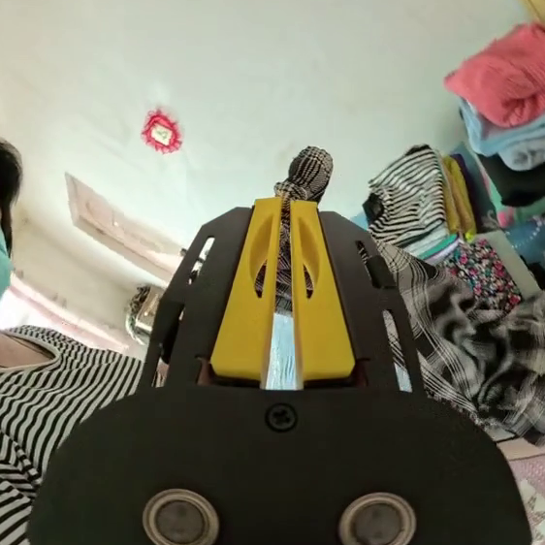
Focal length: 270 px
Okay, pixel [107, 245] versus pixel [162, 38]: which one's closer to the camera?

pixel [162, 38]

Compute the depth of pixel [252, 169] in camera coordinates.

121.4 cm

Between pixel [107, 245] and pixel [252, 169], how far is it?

210.1 cm

